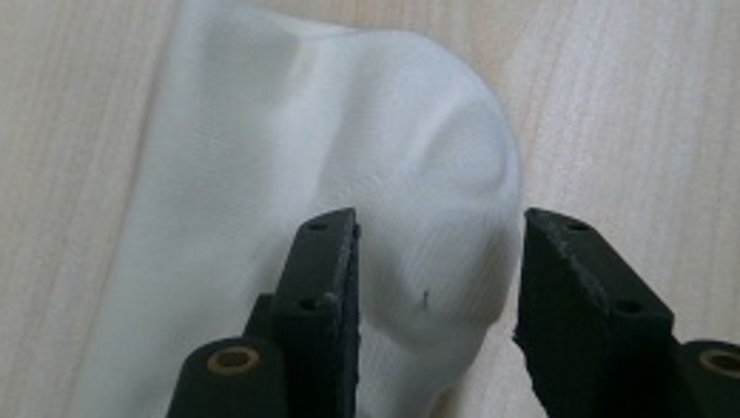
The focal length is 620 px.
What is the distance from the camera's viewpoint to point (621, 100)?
13.7cm

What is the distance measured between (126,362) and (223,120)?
53 mm

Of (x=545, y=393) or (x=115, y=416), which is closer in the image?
(x=545, y=393)

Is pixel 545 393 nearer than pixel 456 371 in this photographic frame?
Yes

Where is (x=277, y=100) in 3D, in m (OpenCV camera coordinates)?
(-0.020, -0.023, 0.133)

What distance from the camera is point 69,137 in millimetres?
130

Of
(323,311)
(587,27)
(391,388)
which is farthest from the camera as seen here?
(587,27)

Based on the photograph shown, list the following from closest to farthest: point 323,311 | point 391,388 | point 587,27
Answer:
point 323,311
point 391,388
point 587,27

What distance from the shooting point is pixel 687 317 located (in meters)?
0.133

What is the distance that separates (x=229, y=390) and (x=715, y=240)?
117 mm

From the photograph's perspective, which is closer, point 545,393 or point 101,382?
point 545,393

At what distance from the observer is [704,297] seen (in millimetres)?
134

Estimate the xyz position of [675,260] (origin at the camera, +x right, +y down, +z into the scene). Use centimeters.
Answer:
(6.8, 1.1, 13.4)

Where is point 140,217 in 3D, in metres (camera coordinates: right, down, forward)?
(-0.047, 0.002, 0.129)

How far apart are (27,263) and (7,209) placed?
0.039 feet

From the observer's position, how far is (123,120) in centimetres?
13.1

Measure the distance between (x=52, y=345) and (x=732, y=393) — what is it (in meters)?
0.120

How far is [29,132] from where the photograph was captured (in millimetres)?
130

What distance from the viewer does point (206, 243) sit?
0.129 meters

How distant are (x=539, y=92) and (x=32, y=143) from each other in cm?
10.8

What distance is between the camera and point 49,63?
13.2 centimetres

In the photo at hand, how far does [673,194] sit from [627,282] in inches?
2.74

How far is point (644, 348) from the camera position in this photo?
0.232 feet
